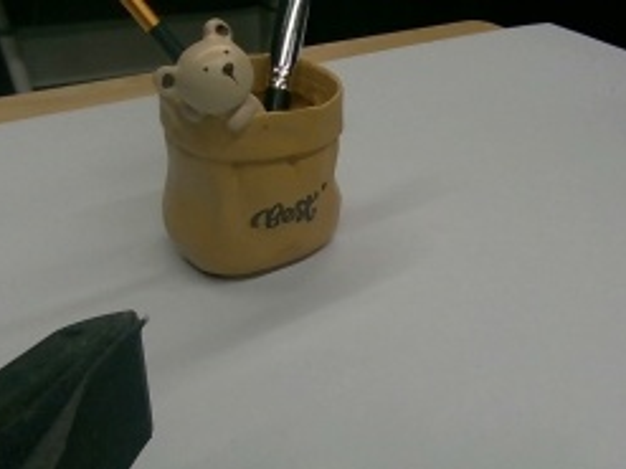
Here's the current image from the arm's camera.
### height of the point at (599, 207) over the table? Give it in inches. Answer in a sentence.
Its height is 0.0 inches.

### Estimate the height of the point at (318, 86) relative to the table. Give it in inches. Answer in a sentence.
It's 2.7 inches up.

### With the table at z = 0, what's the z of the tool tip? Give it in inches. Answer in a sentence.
The tips are 3.3 inches up.

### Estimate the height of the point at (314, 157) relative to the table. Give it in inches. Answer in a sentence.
It's 2.1 inches up.

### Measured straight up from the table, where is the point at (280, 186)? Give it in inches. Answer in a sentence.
It's 1.8 inches up.

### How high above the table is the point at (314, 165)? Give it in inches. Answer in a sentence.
It's 2.0 inches up.

